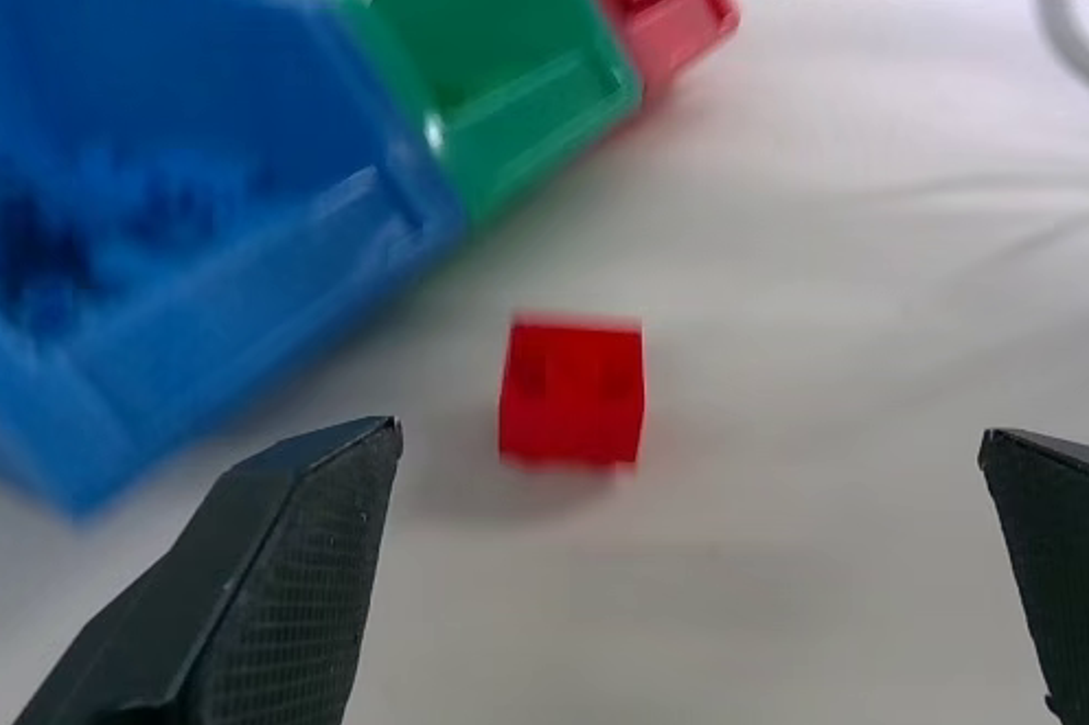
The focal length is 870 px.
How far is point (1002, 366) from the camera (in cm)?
24.8
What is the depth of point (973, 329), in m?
0.261
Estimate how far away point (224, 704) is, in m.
0.060
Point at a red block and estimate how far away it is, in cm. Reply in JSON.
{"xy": [572, 382], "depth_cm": 18.9}
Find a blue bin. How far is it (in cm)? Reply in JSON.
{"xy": [182, 185], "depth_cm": 22.4}
